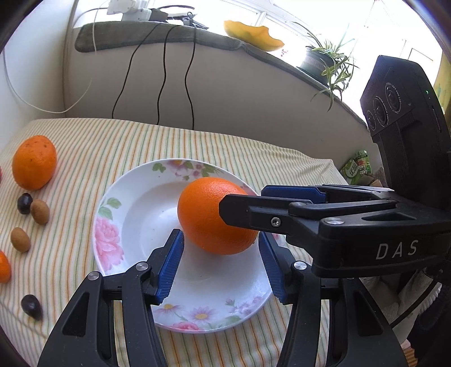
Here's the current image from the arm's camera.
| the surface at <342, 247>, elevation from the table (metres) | 0.135 |
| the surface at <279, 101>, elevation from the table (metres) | 0.070 |
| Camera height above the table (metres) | 0.165 |
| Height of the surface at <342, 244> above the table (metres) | 0.136 |
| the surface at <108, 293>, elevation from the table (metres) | 0.074 |
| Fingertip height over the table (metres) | 0.051 |
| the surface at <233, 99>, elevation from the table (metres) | 0.030 |
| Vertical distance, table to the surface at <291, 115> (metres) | 0.042 |
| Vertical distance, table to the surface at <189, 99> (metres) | 0.000 |
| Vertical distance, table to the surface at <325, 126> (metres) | 0.060 |
